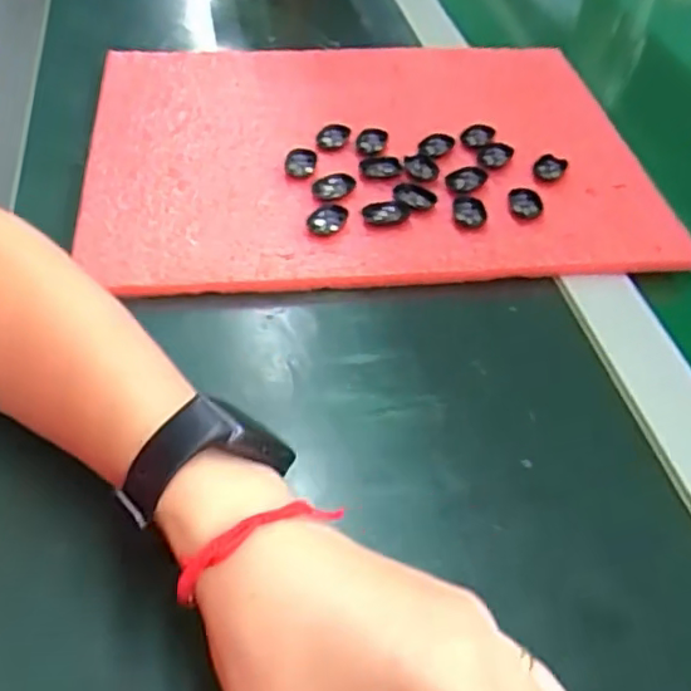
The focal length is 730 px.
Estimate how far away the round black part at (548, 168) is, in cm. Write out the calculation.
Edges: (532, 168), (567, 168)
Real span ≈ 2.2 cm
Span in pixels = 567 − 532 = 35 px
Distance from the camera = focal length × real span ÷ span in pixels = 730 × 2.2 ÷ 35 = 45.9 cm
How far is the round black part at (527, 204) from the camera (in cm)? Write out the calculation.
Edges: (508, 204), (542, 204)
Real span ≈ 2.0 cm
Span in pixels = 542 − 508 = 34 px
Distance from the camera = focal length × real span ÷ span in pixels = 730 × 2.0 ÷ 34 = 42.9 cm
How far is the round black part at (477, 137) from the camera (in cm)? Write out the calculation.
Edges: (459, 137), (495, 137)
Real span ≈ 2.3 cm
Span in pixels = 495 − 459 = 36 px
Distance from the camera = focal length × real span ÷ span in pixels = 730 × 2.3 ÷ 36 = 46.6 cm
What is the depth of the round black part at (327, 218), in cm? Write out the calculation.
Edges: (307, 220), (346, 220)
Real span ≈ 2.2 cm
Span in pixels = 346 − 307 = 39 px
Distance from the camera = focal length × real span ÷ span in pixels = 730 × 2.2 ÷ 39 = 41.2 cm
